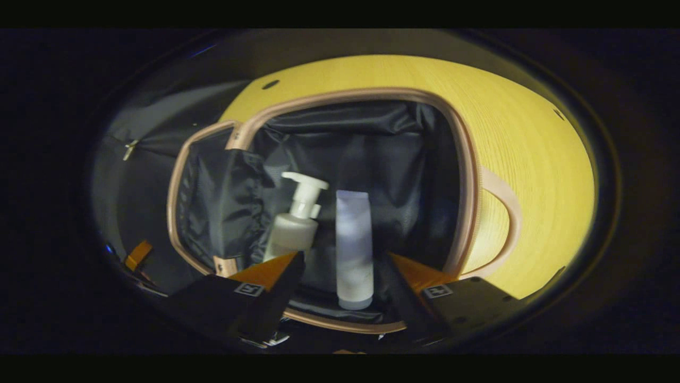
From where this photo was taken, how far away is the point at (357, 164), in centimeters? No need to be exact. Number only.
20

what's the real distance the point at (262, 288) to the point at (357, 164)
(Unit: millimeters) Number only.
180

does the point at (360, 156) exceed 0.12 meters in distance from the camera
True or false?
true

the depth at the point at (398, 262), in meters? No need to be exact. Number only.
0.13

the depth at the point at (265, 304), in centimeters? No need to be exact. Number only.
6

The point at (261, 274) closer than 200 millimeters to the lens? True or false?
true

